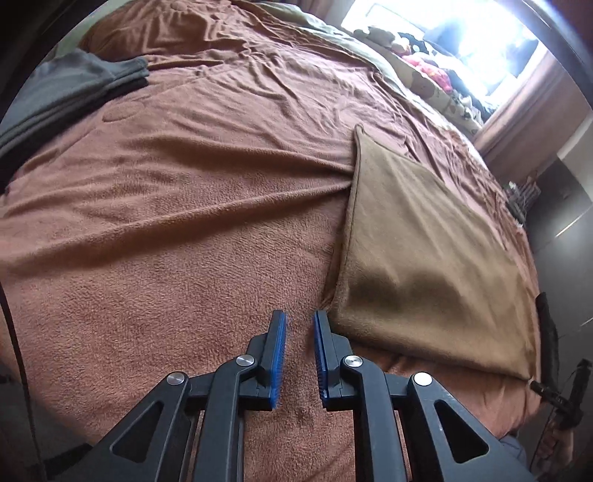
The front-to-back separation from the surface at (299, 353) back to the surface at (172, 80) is 9.7 cm.
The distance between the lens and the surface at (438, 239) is 23.8 cm.
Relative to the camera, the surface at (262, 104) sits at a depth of 25.9 cm.
